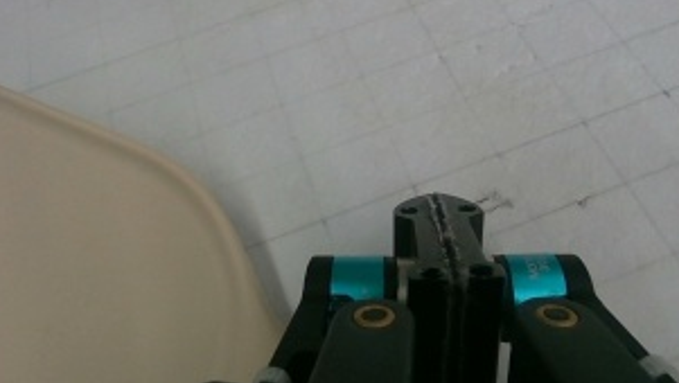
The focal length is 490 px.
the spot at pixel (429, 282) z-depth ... 6.9 cm
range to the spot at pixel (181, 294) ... 11.8 cm
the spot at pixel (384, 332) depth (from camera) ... 6.1 cm
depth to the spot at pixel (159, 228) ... 12.8 cm
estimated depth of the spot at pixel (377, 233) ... 11.7 cm
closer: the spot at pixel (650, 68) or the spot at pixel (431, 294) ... The spot at pixel (431, 294)
